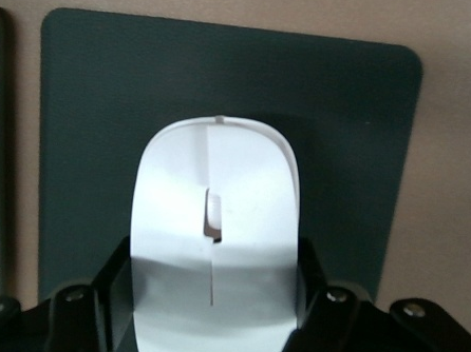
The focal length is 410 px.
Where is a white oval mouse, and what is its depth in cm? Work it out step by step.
Position in the image: (215, 213)
Edge pixels: (131, 241), (297, 241)
Size in pixels = 297 - 131 = 166 px
Actual size ~ 5.8 cm
Distance = focal length * actual size / size in pixels = 410 * 5.8 / 166 = 14.3 cm
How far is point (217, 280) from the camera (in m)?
0.141
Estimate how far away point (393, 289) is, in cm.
17.9
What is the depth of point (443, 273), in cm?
17.5
